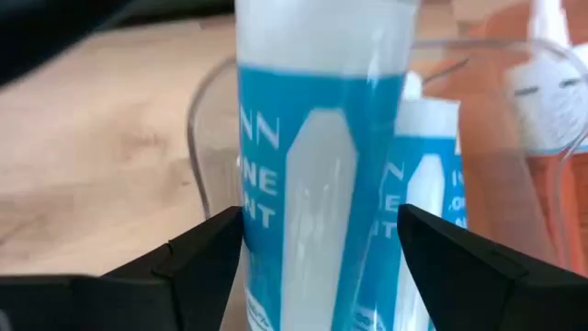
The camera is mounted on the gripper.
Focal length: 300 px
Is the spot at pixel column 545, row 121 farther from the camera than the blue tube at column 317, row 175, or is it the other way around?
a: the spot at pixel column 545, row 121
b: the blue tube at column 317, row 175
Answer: a
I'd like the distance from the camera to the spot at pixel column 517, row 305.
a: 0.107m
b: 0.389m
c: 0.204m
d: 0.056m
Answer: d
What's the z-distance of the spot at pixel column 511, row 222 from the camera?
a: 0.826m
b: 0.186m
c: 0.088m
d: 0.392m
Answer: b
